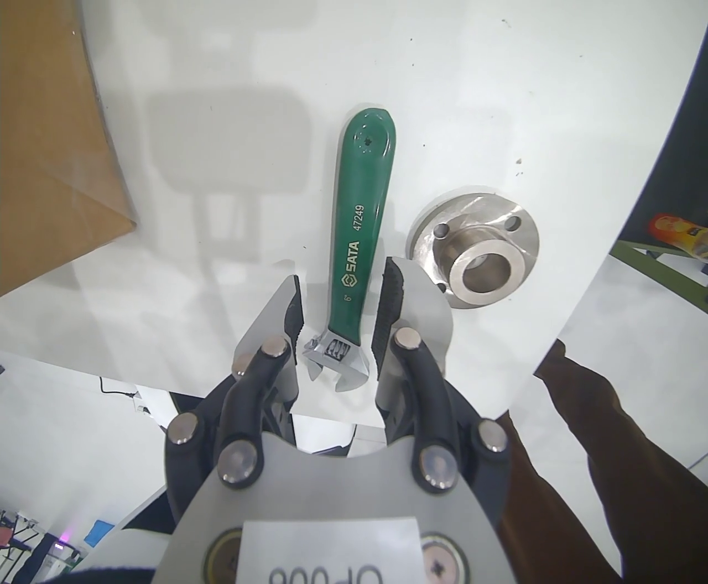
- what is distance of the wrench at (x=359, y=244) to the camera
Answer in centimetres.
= 12.2
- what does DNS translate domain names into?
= IP addresses
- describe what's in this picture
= A gripper with two fingers is reaching over a white table toward a green-handled adjustable wrench, with a round metal flange to its right and a brown cardboard-like piece at the upper left.
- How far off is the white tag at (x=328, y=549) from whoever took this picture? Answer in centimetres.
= 4.5
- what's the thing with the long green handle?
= an adjustable wrench
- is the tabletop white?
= Yes, the tabletop is white.
